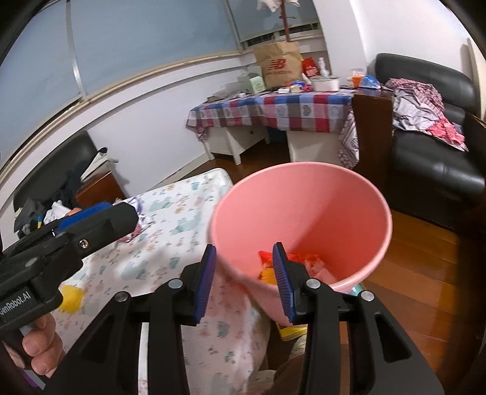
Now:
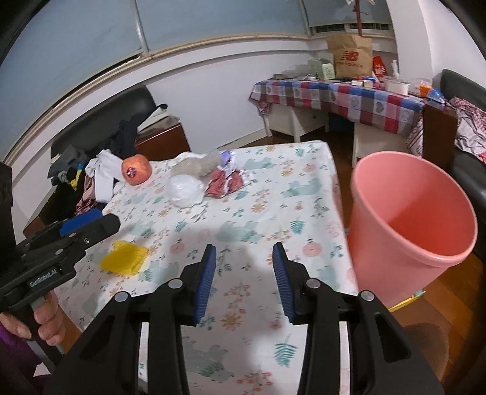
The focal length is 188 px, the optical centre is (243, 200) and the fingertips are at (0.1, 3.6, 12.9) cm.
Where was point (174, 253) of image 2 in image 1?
[97, 292]
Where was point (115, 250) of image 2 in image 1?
[64, 293]
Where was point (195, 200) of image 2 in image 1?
[112, 246]
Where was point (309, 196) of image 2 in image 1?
[190, 231]
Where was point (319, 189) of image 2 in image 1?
[198, 223]
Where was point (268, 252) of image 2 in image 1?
[151, 286]
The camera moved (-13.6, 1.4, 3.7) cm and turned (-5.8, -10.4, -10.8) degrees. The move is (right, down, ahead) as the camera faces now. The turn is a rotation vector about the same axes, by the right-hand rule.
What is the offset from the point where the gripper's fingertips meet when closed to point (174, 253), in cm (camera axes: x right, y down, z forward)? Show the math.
In image 1: (97, 292)
Lens distortion: too large to triangulate
Depth ≈ 24.1 cm
Right of the camera ≈ -9.7 cm
Down from the camera ≈ 7.5 cm
From the fingertips = (right, down, depth) − fingertips = (-9.7, 7.5, 24.1) − (0.1, 3.6, 12.9) = (-9.8, 3.9, 11.2) cm
Between the fingers? no
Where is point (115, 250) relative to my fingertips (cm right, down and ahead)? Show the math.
In image 1: (64, 293)
Lens distortion: too large to triangulate
Depth ≈ 24.5 cm
Right of the camera ≈ -21.0 cm
Down from the camera ≈ 8.2 cm
From the fingertips = (right, down, depth) − fingertips = (-21.0, 8.2, 24.5) − (0.1, 3.6, 12.9) = (-21.1, 4.6, 11.6) cm
Between the fingers? no
